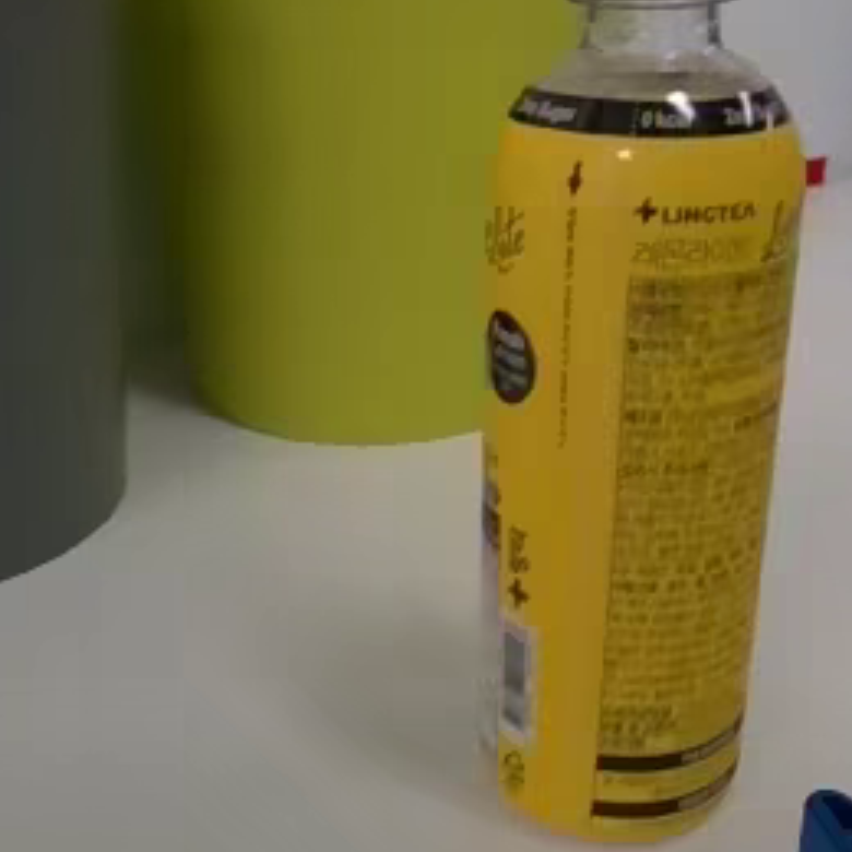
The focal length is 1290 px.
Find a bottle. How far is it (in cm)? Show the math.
Location: (643, 231)
Opposite edges: (488, 335), (781, 368)
Size in pixels = sqrt((781 - 488)**2 + (368 - 335)**2) = 295 px
Physical size ~ 5.8 cm
Distance from the camera = focal length * physical size / size in pixels = 1290 * 5.8 / 295 = 25.4 cm
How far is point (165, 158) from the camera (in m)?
0.502
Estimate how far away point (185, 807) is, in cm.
31.1
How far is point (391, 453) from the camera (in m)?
0.496
